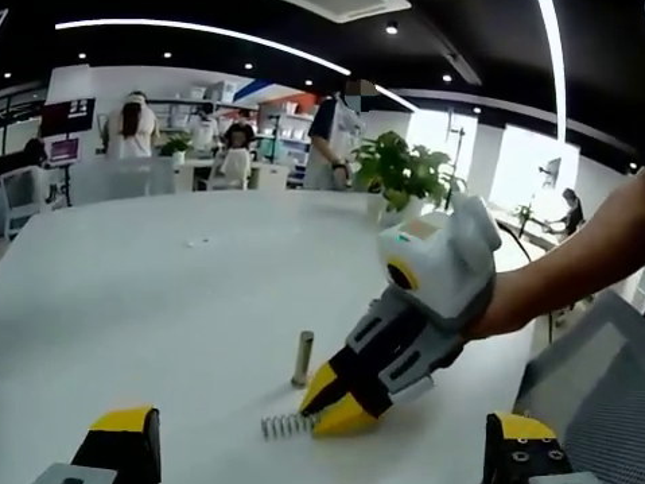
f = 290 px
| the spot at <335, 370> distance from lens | 20.7 centimetres |
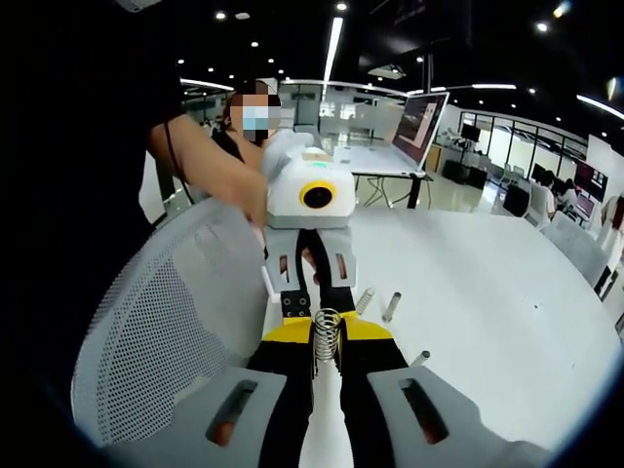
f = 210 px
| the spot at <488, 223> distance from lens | 61.5 centimetres |
